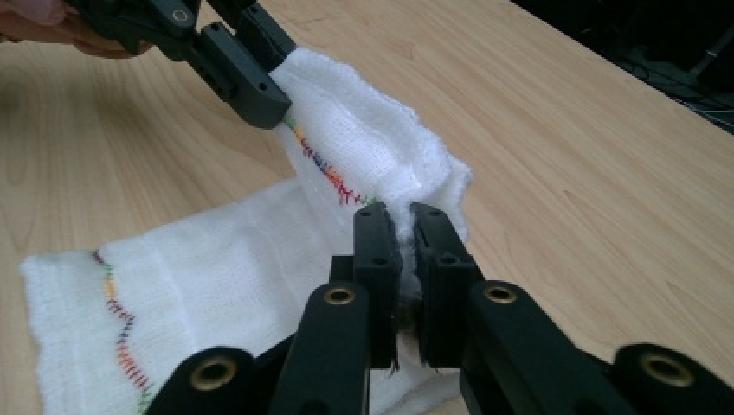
### Kindly provide the distance between pixel (x=210, y=49) and pixel (x=677, y=277). Answer in inches. Return JSON.
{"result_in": 10.5}

### Distance between pixel (x=636, y=383) and pixel (x=364, y=319) please
Answer in inches. Return JSON.
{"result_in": 1.5}

### How long would a straight line from pixel (x=272, y=161) to pixel (x=397, y=175) be (inches)? Return JSON.
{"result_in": 6.0}

### Compared with pixel (x=397, y=175), is pixel (x=677, y=277) farther from the camera? Return JSON.
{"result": true}

### Can you tell if pixel (x=210, y=49) is more than 3 inches away from the camera? Return JSON.
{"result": true}

### Check whether pixel (x=364, y=319) lies at a greater depth than pixel (x=272, y=161). Return JSON.
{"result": false}

### Which of these is closer to the viewer: pixel (x=210, y=168) or pixel (x=636, y=383)? Return JSON.
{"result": "pixel (x=636, y=383)"}

